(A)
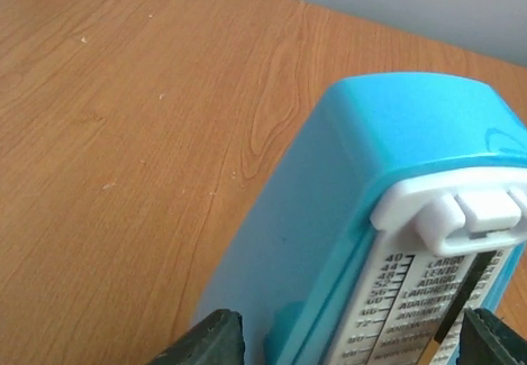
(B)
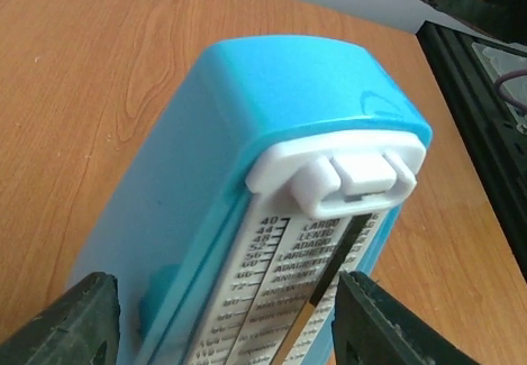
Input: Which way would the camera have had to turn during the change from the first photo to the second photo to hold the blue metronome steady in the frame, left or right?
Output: left
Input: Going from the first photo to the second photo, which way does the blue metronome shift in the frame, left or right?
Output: left
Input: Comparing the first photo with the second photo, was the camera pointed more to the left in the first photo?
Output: yes
